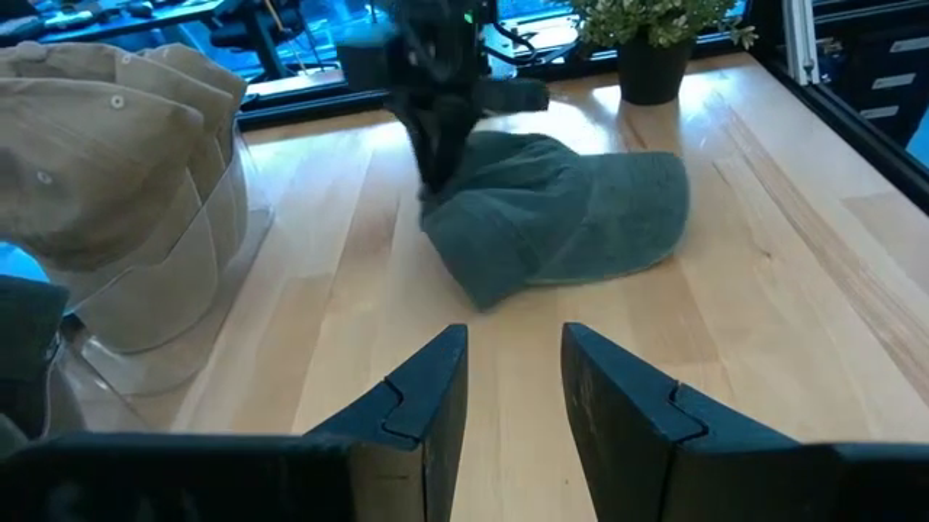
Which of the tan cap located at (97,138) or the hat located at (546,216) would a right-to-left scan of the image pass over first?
the hat
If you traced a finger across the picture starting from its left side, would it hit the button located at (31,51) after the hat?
no
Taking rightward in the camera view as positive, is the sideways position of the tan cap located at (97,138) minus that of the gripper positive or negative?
negative
